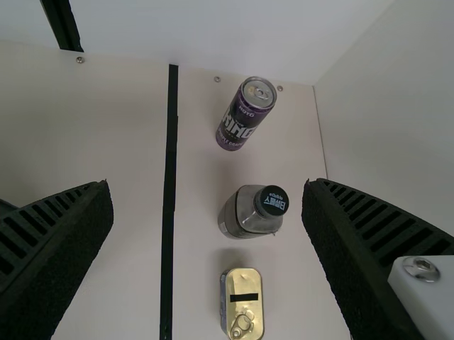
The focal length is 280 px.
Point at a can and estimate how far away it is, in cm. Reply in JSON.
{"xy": [254, 100], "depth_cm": 39.2}
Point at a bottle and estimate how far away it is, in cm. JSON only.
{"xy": [254, 210], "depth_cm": 34.4}
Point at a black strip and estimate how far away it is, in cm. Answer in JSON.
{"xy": [57, 10], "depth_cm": 43.0}
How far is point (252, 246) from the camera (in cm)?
47.5
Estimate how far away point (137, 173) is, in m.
0.463
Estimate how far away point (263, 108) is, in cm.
39.3
